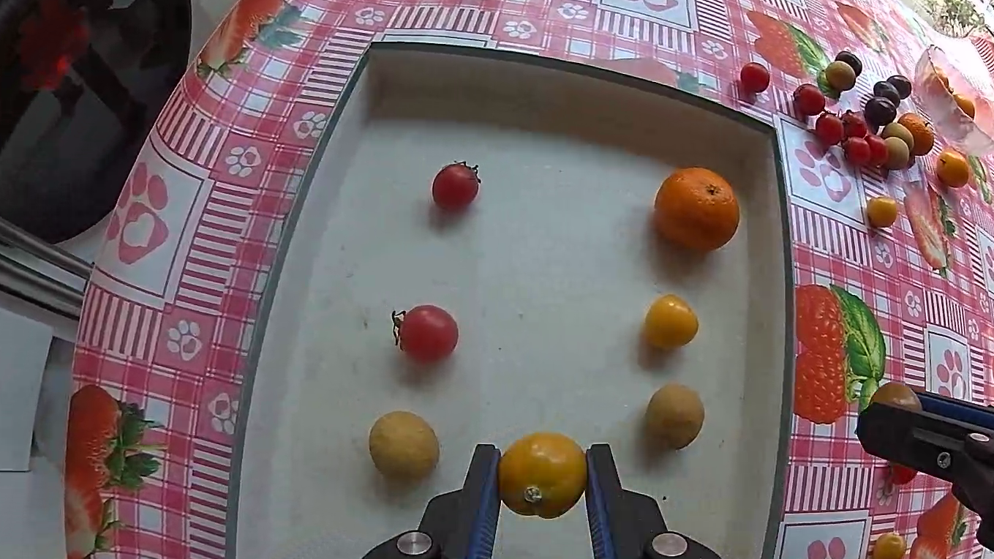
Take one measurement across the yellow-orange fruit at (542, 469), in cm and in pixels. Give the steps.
True size ≈ 2.3 cm
Opposite edges: (539, 518), (545, 431)
Size in pixels = √((545 - 539)² + (518 - 431)²) = 87 px
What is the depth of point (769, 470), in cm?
16.5
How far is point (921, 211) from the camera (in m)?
0.25
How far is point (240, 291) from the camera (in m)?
0.17
